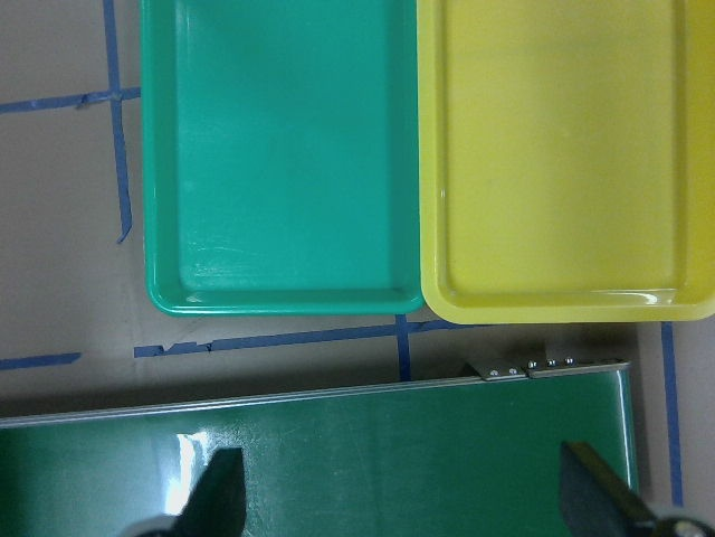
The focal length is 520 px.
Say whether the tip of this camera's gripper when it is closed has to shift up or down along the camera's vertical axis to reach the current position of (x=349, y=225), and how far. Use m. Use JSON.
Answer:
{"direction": "up", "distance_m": 0.097}

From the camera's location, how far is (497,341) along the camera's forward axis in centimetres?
47.1

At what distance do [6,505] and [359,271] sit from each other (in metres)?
0.347

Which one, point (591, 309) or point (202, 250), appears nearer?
point (591, 309)

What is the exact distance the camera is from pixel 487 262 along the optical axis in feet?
1.531

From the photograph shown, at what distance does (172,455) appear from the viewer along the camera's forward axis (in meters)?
0.413

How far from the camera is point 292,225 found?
471 mm

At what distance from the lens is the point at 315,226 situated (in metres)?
0.470

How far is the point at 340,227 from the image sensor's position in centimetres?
46.9

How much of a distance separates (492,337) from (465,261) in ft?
0.240

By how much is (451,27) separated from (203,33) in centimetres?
22.3

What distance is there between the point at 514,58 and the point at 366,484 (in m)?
0.383

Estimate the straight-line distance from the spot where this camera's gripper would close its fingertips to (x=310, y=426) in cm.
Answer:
26.2

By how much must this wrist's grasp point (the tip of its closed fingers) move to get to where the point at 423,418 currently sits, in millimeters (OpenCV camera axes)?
(38, 59, 244)

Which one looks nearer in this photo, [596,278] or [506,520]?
[506,520]

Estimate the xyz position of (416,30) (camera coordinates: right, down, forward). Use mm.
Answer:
(50, -211, 461)

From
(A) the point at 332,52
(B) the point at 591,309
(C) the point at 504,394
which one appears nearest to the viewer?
(C) the point at 504,394

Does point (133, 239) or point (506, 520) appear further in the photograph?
point (133, 239)

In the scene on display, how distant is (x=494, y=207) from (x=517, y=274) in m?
0.064

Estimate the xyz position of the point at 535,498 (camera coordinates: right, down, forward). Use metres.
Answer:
(0.136, 0.178, 0.403)

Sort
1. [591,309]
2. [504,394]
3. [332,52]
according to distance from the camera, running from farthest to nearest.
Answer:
[332,52], [591,309], [504,394]

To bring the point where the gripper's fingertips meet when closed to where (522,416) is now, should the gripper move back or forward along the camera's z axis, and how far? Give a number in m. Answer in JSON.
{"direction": "forward", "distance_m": 0.242}

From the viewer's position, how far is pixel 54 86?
0.479 metres

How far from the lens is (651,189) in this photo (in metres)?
0.459

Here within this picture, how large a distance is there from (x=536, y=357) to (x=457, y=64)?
0.272 metres

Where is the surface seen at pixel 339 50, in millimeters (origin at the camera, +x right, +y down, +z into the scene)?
(-19, -195, 466)

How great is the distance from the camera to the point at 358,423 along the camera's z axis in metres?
0.407
